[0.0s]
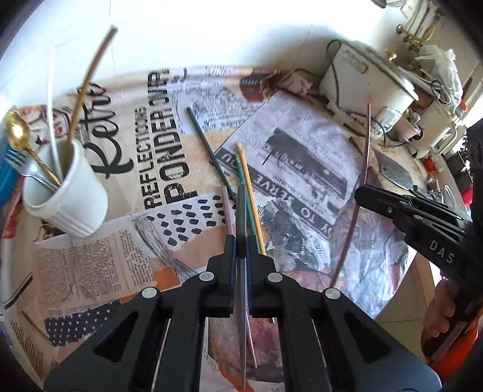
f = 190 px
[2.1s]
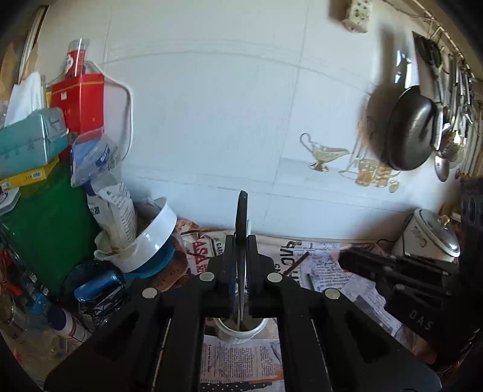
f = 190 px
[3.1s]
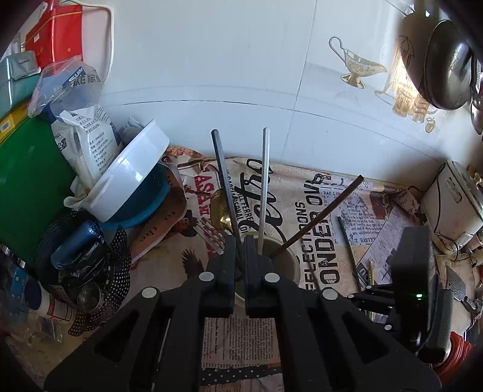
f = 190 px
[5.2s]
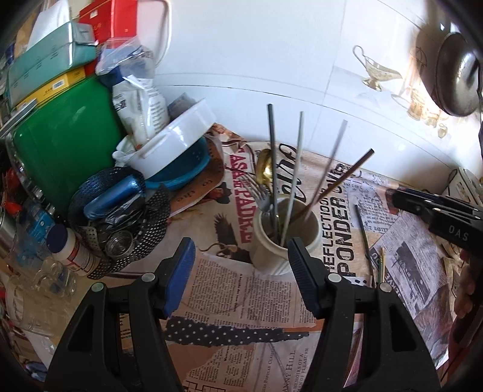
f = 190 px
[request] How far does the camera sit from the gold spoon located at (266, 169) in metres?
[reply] Approximately 0.219m.
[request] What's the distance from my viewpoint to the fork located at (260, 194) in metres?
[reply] It's 0.231m away.
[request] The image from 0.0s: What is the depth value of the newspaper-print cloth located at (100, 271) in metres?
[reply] Looks like 0.154m.
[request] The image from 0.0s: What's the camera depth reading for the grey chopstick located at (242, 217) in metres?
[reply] It's roughly 0.131m from the lens.
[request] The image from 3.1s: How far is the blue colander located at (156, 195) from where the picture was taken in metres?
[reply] That's 0.289m.
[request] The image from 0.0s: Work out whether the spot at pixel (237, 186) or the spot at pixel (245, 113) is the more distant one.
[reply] The spot at pixel (245, 113) is further away.
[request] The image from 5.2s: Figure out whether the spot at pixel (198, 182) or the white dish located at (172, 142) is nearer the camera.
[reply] I'd say the white dish located at (172, 142).
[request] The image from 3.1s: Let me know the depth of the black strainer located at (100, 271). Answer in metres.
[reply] About 0.193m.
